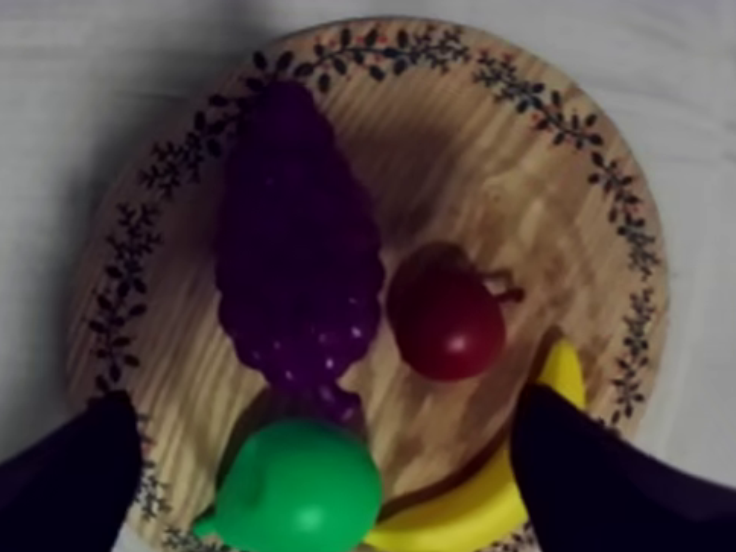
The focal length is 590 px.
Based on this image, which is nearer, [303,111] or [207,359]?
[303,111]

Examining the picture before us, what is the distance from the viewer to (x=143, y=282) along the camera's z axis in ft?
0.763

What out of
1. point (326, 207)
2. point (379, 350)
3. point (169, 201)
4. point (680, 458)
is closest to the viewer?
point (326, 207)

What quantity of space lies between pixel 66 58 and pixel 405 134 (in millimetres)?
149

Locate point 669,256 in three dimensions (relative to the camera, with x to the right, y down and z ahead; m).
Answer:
(0.174, -0.011, 0.309)

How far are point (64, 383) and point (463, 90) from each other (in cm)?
22.2

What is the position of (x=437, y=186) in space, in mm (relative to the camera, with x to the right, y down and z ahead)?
(31, -40, 263)

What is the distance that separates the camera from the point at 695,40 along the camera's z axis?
280mm

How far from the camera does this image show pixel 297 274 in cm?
20.1

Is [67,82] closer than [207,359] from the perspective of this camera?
Yes

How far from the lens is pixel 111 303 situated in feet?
0.755

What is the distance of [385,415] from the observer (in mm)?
280

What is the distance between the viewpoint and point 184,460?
9.96 inches

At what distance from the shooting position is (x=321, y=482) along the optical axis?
0.719 feet

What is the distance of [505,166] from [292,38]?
113 mm

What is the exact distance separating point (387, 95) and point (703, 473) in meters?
0.343

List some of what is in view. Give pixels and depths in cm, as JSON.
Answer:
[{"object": "small red fruit", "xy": [444, 323], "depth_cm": 23.6}, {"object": "round wooden board", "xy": [537, 171], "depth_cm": 27.2}, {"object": "banana", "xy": [460, 511], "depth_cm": 27.1}, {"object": "green pear", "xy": [301, 488], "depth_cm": 21.8}]

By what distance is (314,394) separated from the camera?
21.3 cm
